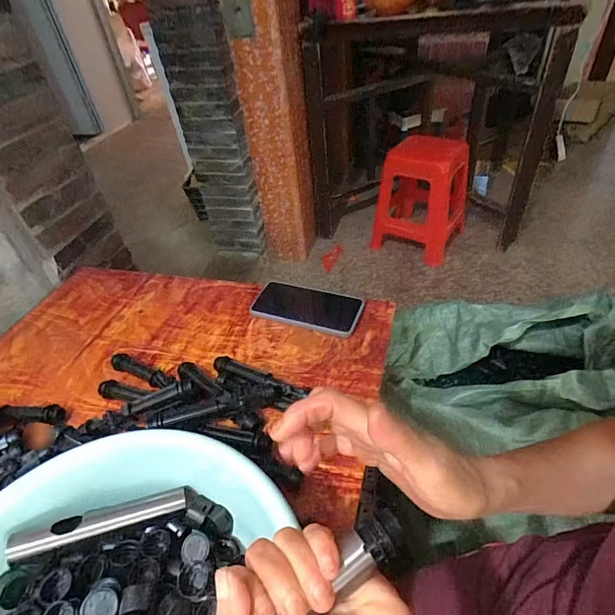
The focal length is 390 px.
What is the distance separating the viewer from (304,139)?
5.026ft

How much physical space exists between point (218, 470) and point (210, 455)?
0.056 feet

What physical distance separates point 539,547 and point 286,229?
1490mm

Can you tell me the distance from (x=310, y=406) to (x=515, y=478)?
0.143m

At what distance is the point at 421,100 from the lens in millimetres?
1804

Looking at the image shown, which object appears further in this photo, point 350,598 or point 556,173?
point 556,173

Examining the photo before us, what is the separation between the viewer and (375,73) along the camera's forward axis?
1906 millimetres

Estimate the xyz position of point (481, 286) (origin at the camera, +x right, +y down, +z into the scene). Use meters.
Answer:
(0.698, -0.085, 1.559)

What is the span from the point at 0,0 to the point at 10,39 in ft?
0.164

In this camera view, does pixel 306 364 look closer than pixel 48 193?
Yes

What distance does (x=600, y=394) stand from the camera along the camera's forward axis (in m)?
0.630

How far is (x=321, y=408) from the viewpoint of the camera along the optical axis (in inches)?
9.25

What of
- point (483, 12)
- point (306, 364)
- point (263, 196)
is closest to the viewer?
point (306, 364)

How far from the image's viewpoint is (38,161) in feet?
2.330

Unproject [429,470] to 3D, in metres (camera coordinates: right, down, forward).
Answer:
(0.066, 0.089, 0.212)

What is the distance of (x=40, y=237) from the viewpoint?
0.736 metres

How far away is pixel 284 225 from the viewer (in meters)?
1.704

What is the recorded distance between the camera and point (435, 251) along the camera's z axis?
1.738 metres

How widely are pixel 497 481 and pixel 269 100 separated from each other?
4.567ft

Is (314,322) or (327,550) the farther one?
(314,322)

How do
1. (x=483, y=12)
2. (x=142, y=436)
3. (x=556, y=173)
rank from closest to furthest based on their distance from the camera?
1. (x=142, y=436)
2. (x=483, y=12)
3. (x=556, y=173)

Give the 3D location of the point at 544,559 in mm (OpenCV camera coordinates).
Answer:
(221, 236, 364)

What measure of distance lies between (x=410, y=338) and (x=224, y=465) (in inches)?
21.79
